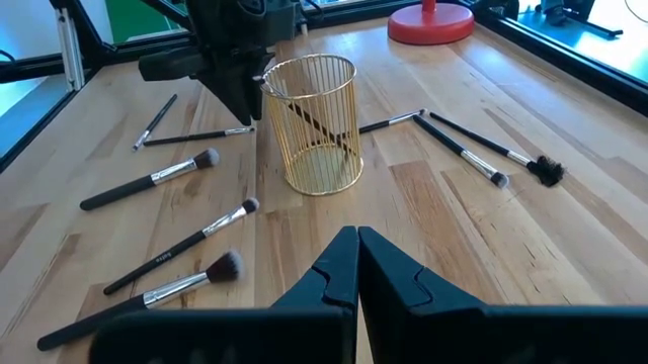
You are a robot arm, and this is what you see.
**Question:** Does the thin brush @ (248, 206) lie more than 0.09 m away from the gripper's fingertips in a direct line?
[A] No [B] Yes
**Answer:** B

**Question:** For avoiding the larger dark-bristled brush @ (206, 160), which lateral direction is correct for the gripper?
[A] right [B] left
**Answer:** A

